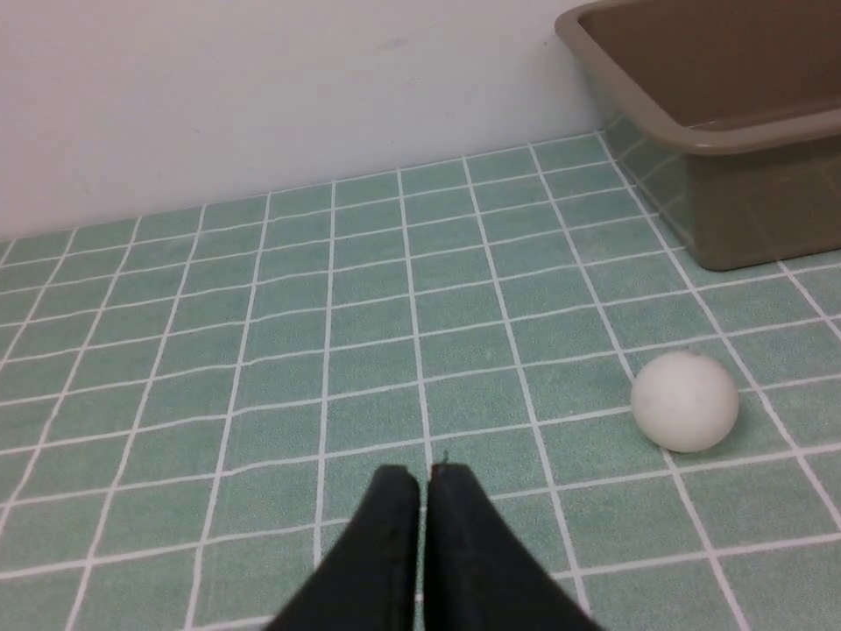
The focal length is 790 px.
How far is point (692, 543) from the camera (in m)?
0.283
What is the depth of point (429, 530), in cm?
10.0
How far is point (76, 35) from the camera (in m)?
0.490
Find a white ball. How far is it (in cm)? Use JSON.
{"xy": [683, 391], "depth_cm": 30.4}
